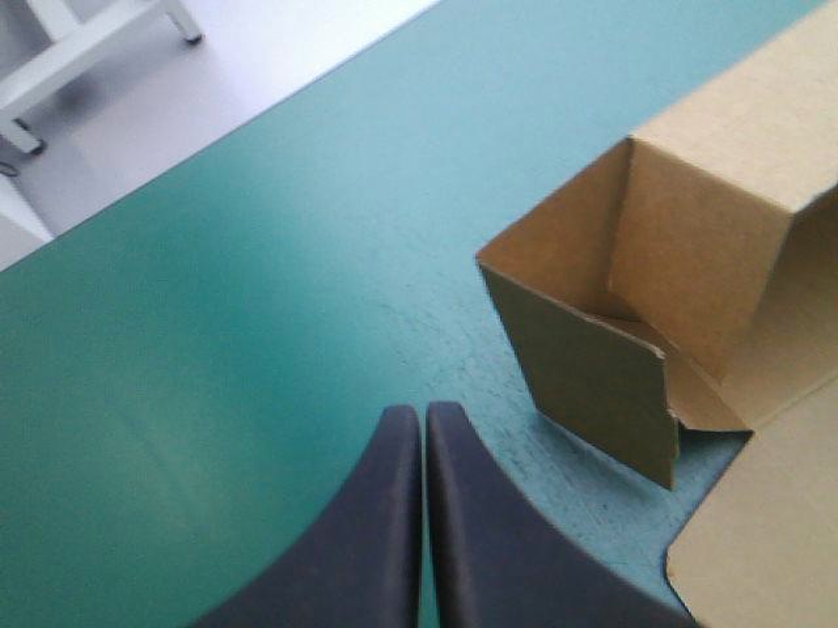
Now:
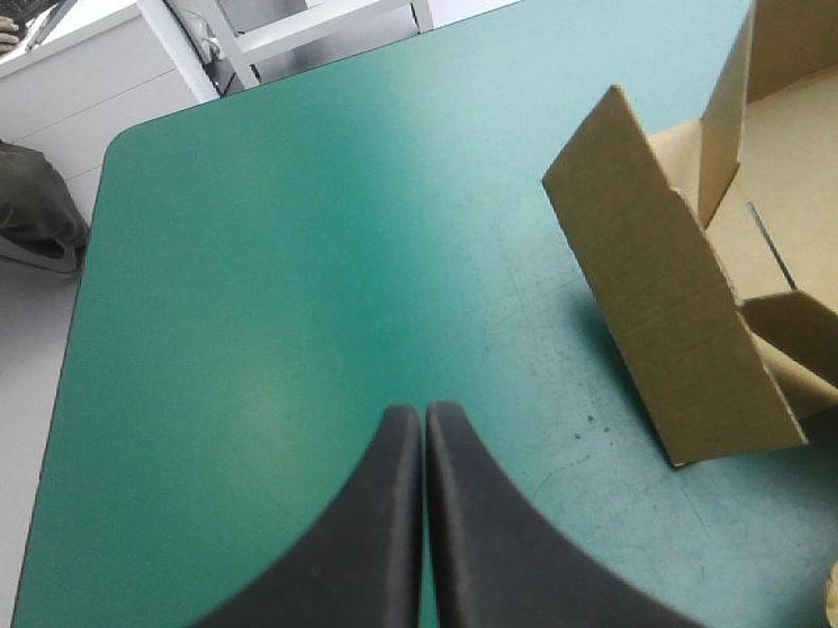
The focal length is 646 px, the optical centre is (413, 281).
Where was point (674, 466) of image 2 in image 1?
hidden
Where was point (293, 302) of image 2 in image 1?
[166, 488]
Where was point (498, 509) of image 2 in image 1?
on the gripper
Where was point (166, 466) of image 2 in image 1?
out of view
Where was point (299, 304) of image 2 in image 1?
[172, 488]
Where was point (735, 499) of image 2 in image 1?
hidden
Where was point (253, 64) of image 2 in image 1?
[17, 118]
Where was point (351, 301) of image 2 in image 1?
[224, 470]
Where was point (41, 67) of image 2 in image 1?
out of view
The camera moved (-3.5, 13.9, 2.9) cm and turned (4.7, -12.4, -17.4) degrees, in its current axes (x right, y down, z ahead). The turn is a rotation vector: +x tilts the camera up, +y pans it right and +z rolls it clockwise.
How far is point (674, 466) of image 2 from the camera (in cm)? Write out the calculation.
In image 1: hidden, so can't triangulate
Depth by eye ≈ 36.0 cm
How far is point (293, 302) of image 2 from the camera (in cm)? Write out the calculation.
In image 1: (166, 488)
Lens distortion: small
Corrected for the turn = (166, 488) rotated by (-4.7, 12.4, 17.4) degrees = (255, 471)
Shift in y = 471 − 302 = 169 px
Pixels from centre = 471 − 281 = 190 px
Depth = (focal length × move down − pixels from centre × move ahead) / shift = (646 × 13.9 − 190 × 2.9) / 169 = (8979.4 − 551) / 169 = 8428.4 / 169 = 49.9 cm
